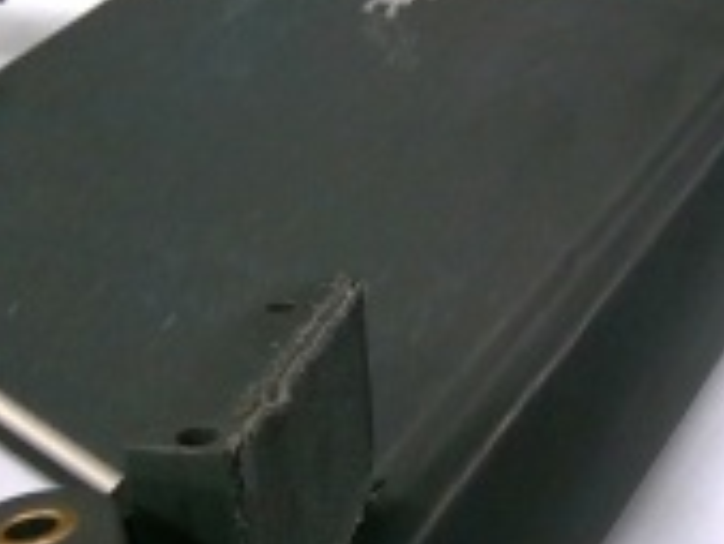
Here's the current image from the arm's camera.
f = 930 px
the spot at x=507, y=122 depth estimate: 16.0 centimeters
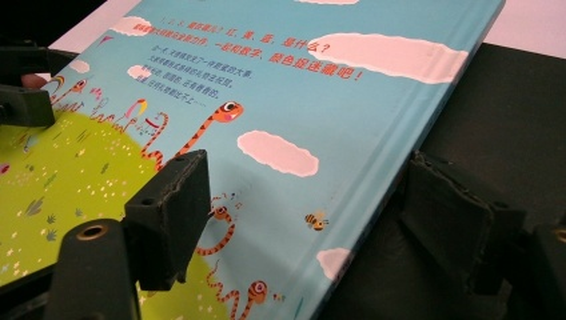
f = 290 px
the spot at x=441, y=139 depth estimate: 11.5 centimeters
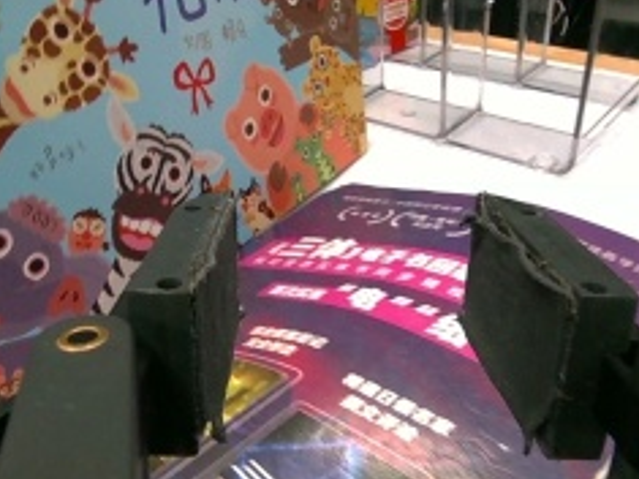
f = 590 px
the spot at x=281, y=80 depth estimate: 29.1 centimeters
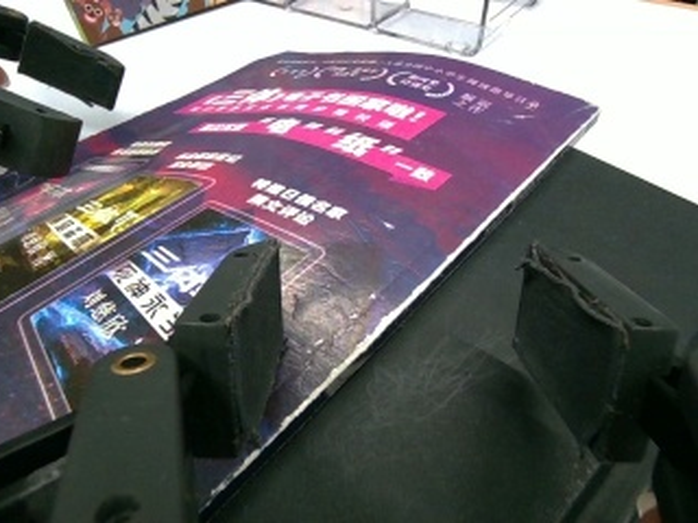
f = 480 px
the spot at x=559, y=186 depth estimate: 15.4 centimeters
